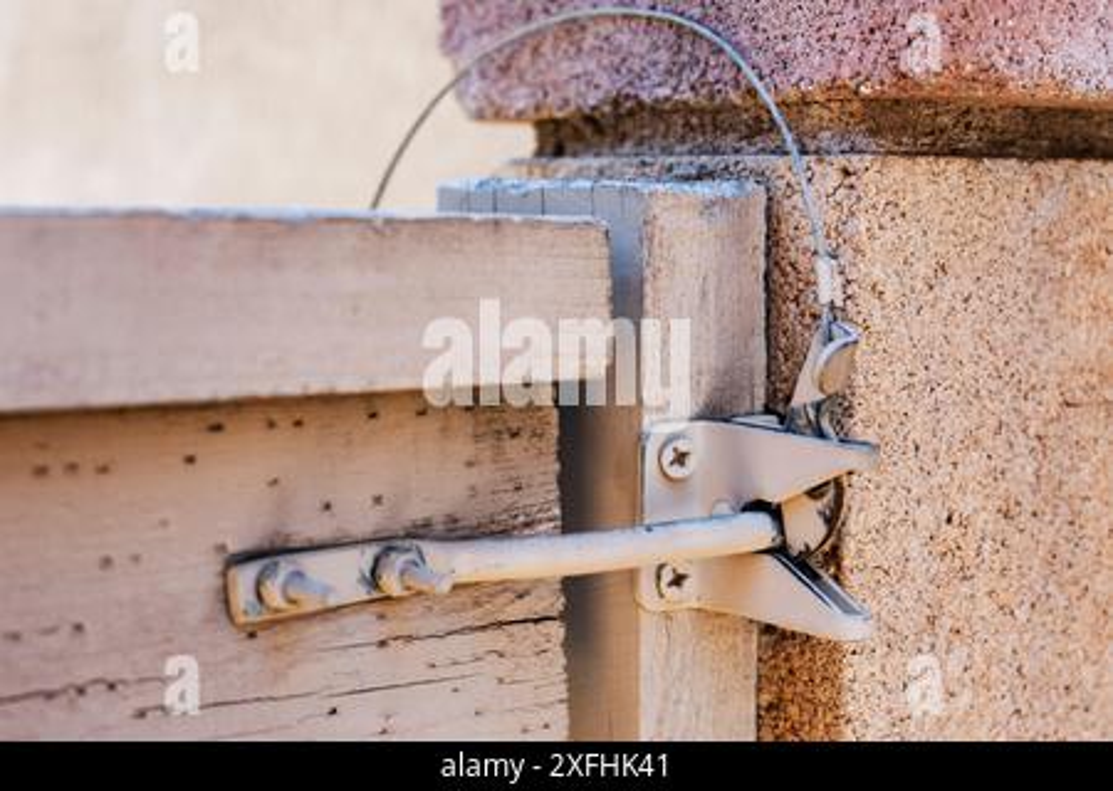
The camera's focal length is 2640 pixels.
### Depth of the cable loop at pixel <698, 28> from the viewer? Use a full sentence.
Relative to the camera, the cable loop at pixel <698, 28> sits at a depth of 72.6cm.

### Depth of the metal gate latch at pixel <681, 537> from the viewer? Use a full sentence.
Relative to the camera, the metal gate latch at pixel <681, 537> sits at a depth of 67.0cm.

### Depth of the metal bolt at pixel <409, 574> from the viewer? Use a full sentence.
Relative to the camera, the metal bolt at pixel <409, 574> sits at a depth of 64.7cm.

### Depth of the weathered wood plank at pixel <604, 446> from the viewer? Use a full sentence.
Relative to the camera, the weathered wood plank at pixel <604, 446> sits at a depth of 70.1cm.

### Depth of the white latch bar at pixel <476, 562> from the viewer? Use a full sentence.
Relative to the camera, the white latch bar at pixel <476, 562> sits at a depth of 65.1cm.

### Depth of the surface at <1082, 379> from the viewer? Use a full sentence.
Relative to the camera, the surface at <1082, 379> sits at a depth of 73.3cm.

